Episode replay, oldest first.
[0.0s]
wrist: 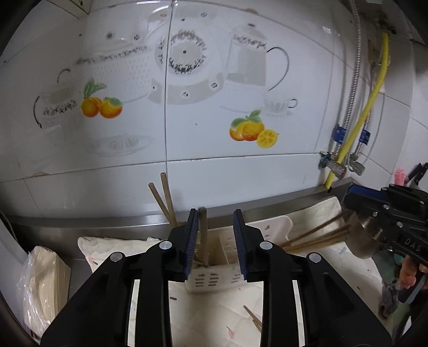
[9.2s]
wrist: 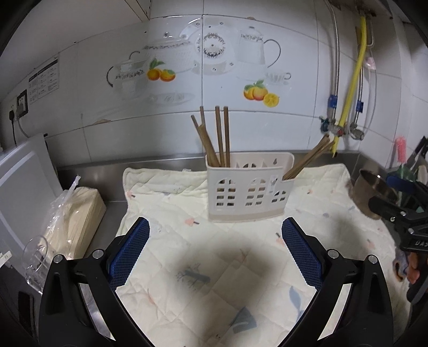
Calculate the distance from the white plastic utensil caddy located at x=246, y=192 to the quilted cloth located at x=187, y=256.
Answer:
The actual distance between the white plastic utensil caddy located at x=246, y=192 and the quilted cloth located at x=187, y=256 is close to 17.2cm.
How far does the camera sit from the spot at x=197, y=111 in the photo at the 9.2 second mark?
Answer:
The distance from the camera to the spot at x=197, y=111 in the photo at the 9.2 second mark is 36.8cm.
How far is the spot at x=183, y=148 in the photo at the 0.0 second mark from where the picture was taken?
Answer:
The spot at x=183, y=148 in the photo at the 0.0 second mark appears at a camera distance of 24.6cm.
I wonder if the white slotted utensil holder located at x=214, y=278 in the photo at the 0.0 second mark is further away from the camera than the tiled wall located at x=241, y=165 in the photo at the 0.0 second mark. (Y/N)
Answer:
N
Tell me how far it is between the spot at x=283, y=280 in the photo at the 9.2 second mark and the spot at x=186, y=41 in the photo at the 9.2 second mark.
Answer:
As the crow flies, the spot at x=283, y=280 in the photo at the 9.2 second mark to the spot at x=186, y=41 in the photo at the 9.2 second mark is 52.1cm.
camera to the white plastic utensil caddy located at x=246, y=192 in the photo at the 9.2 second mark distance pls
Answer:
From the lens, the white plastic utensil caddy located at x=246, y=192 in the photo at the 9.2 second mark is about 32.4cm away.
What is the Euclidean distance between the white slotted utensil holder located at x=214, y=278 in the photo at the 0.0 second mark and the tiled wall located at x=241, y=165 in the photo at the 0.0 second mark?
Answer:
The estimated distance from the tiled wall located at x=241, y=165 in the photo at the 0.0 second mark to the white slotted utensil holder located at x=214, y=278 in the photo at the 0.0 second mark is 19.8cm.
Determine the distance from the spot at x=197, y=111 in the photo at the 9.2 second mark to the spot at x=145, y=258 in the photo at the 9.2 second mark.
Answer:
The spot at x=197, y=111 in the photo at the 9.2 second mark and the spot at x=145, y=258 in the photo at the 9.2 second mark sit about 33.9cm from each other.
